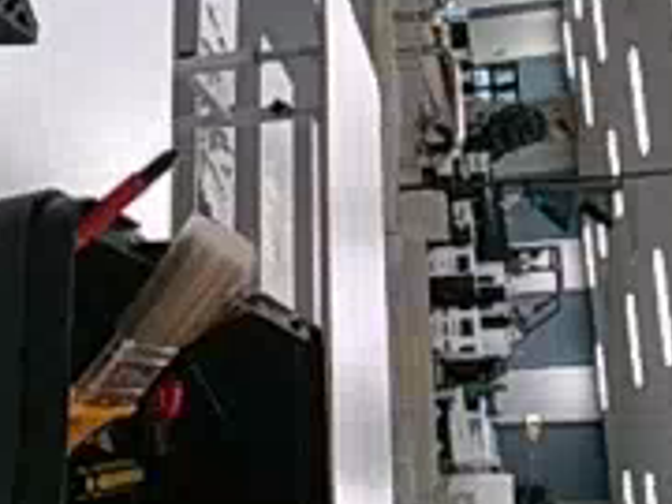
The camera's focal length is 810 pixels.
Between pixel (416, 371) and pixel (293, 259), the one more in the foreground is pixel (293, 259).
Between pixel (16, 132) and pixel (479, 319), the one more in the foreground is pixel (16, 132).
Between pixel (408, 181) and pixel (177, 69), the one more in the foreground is pixel (177, 69).
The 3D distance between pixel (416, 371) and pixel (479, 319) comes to 8.3 feet.
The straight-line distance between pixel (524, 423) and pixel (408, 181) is 12.9 feet.
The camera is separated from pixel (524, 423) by 32.1 feet.
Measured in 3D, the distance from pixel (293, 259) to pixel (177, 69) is 7.5 feet.
